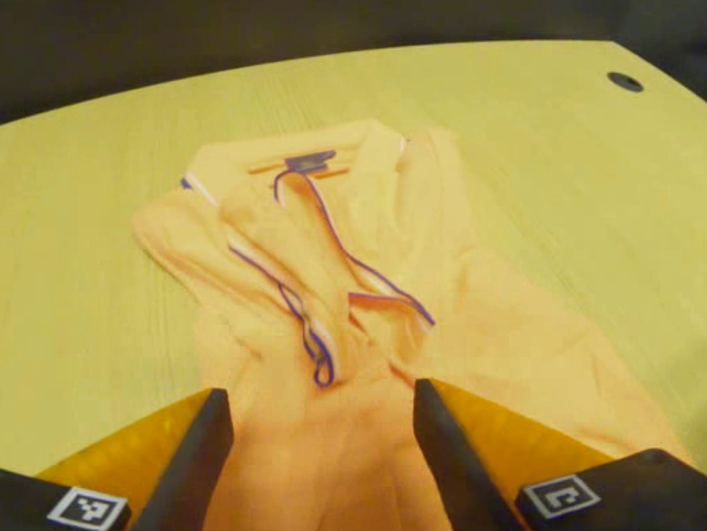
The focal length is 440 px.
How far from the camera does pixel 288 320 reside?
0.24 meters

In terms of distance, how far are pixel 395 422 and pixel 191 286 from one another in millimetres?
158

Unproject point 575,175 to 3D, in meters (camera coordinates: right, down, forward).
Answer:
(0.197, -0.081, 0.334)

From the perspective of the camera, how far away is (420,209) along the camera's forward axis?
0.28 meters

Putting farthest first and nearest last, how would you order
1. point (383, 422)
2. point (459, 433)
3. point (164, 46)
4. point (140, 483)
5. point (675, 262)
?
point (164, 46) > point (675, 262) > point (383, 422) > point (459, 433) > point (140, 483)

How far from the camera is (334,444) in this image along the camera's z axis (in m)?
0.19

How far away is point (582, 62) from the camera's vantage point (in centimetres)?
49.4

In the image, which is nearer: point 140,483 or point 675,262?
point 140,483

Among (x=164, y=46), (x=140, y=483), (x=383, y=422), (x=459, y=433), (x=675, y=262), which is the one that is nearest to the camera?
(x=140, y=483)

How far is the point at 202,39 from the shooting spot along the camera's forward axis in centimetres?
39.9

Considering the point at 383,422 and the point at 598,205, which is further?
the point at 598,205

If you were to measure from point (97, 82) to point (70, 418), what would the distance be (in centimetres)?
42.2

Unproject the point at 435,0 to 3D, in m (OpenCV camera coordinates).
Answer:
(0.112, -0.364, 0.431)

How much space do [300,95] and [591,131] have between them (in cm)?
31.5

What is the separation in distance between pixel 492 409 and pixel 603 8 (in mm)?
728

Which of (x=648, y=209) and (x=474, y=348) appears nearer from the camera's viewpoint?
(x=474, y=348)

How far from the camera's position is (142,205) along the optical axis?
12.08 inches

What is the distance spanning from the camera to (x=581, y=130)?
0.39m

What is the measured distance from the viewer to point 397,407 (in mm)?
205

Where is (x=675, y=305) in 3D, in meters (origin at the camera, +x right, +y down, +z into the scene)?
(0.237, 0.044, 0.252)

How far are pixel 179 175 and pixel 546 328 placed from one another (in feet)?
1.00

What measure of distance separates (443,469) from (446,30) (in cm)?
55.4

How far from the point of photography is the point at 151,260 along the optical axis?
277mm
